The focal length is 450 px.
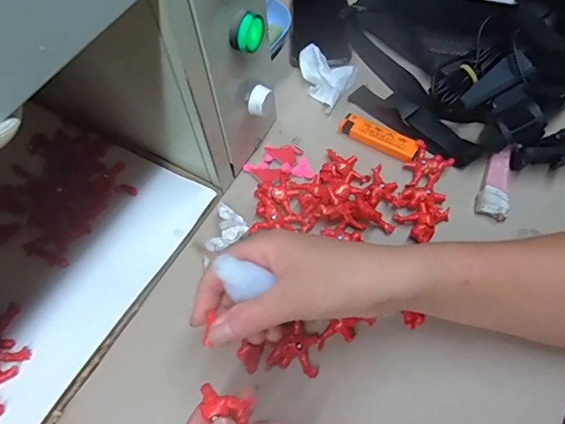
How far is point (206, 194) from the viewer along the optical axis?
0.41 metres

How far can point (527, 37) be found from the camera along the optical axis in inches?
17.45

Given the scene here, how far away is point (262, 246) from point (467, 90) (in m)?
0.30

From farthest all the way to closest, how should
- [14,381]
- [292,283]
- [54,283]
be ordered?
1. [54,283]
2. [14,381]
3. [292,283]

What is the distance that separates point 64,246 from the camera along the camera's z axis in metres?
0.39

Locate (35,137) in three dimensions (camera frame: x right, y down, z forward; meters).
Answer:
(-0.256, -0.078, 0.454)

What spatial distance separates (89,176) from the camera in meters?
0.42

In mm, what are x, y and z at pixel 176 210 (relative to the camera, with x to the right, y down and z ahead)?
(-96, -1, 403)

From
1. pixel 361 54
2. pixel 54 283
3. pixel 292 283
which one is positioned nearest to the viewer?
pixel 292 283

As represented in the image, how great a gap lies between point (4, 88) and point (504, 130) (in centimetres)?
38.8

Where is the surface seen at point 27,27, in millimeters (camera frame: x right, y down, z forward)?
(-111, -80, 190)

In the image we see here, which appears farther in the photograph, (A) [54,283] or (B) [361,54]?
(B) [361,54]

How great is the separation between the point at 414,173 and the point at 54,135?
365 mm

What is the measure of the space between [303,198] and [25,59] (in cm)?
26.0

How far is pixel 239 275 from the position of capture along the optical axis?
0.28 metres

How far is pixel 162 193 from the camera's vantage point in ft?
1.35

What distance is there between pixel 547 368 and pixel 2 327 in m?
0.42

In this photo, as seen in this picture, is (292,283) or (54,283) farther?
(54,283)

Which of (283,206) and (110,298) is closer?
(110,298)

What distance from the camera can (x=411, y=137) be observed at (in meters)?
0.45

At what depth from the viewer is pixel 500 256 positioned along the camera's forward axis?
30.1cm

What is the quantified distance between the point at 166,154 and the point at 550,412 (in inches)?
14.93

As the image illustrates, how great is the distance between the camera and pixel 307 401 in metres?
0.34
